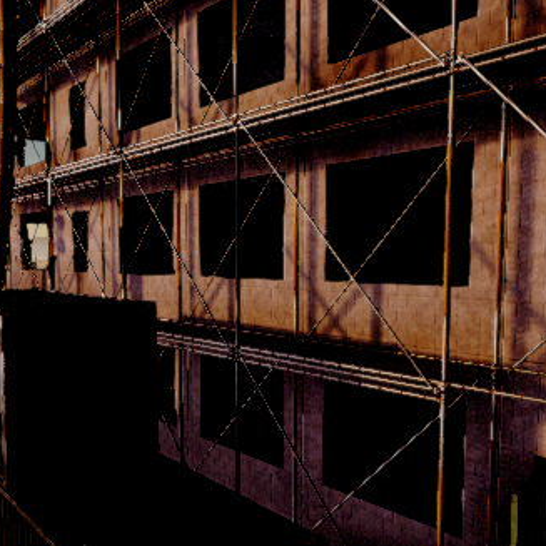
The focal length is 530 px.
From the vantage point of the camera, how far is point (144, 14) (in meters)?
14.7

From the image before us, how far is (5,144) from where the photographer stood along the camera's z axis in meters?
15.4

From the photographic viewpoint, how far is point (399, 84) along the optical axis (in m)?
7.00

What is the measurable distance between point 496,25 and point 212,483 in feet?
25.8

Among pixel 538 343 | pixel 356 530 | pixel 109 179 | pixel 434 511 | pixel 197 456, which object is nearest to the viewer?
pixel 538 343

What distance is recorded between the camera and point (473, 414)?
808 cm

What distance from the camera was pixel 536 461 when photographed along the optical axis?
7420 mm

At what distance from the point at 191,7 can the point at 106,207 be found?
629cm

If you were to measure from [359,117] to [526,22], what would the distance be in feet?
8.98

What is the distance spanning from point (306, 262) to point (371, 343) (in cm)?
213

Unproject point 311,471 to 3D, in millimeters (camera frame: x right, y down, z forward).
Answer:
(778, 4021, 10512)

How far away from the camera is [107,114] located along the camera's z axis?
16261mm

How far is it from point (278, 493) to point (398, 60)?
28.7 ft

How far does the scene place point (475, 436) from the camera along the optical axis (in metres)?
8.05

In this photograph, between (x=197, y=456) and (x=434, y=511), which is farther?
(x=197, y=456)

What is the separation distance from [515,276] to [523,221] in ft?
2.58

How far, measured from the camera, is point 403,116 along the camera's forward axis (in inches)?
353

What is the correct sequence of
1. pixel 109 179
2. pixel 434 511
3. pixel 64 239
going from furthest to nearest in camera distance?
pixel 64 239 > pixel 109 179 > pixel 434 511

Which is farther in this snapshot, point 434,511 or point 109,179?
point 109,179

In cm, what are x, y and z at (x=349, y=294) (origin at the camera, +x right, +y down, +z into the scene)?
(142, 43, 979)

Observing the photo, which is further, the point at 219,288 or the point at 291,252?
the point at 219,288

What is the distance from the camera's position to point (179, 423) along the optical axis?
13.4 meters

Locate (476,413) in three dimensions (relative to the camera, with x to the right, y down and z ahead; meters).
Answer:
(3.14, 2.18, 8.04)
